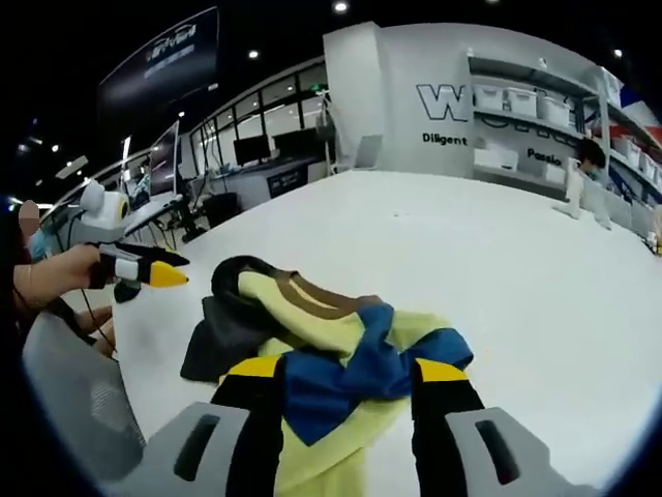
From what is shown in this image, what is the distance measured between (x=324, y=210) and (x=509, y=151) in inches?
81.90

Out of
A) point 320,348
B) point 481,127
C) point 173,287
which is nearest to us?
point 320,348

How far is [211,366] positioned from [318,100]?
3.845 metres

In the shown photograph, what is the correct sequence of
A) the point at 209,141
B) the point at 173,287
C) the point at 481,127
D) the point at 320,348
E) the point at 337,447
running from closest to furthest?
the point at 337,447, the point at 320,348, the point at 173,287, the point at 481,127, the point at 209,141

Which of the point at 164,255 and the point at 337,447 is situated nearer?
the point at 337,447

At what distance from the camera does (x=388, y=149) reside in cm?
242.6

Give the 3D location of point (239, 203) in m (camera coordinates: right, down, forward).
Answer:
(-1.211, -0.654, 2.288)

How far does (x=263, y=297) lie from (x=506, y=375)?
255mm

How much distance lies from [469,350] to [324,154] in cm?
272.2

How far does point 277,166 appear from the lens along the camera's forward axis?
2.059 meters

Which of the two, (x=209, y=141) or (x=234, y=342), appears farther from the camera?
(x=209, y=141)

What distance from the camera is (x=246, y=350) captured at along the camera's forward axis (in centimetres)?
17.7

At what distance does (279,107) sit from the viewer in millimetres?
3209

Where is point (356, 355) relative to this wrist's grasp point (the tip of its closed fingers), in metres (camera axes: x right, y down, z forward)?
(-0.001, 0.020, 0.032)

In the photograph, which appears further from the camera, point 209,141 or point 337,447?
point 209,141

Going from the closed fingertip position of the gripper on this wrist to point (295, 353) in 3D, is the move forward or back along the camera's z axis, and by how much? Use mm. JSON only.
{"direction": "forward", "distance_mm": 54}

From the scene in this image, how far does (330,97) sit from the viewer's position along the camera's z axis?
2083 millimetres

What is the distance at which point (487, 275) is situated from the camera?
0.885 ft

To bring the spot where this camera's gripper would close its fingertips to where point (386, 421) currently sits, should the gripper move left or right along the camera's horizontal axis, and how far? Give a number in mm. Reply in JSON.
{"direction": "right", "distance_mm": 22}

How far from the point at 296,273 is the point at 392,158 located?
2604 mm

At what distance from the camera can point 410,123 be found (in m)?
2.135

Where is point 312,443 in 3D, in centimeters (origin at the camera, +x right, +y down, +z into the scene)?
(-2.2, 13.3, 11.5)

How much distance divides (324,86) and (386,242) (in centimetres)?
362.2

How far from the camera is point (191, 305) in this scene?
0.900 feet

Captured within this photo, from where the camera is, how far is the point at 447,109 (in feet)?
5.998

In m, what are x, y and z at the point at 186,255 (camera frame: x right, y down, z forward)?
(-0.384, -0.011, 0.436)

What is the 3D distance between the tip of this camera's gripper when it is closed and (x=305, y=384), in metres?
0.055
